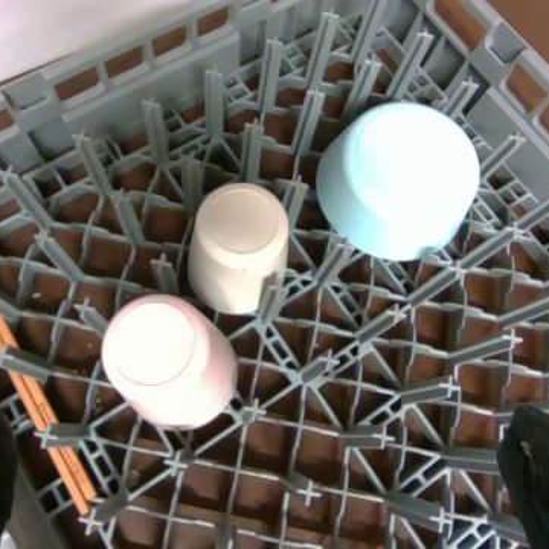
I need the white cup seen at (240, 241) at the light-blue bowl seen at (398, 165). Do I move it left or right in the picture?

right

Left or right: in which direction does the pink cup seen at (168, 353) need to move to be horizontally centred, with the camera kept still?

right

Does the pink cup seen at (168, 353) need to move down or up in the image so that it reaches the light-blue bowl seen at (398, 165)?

up

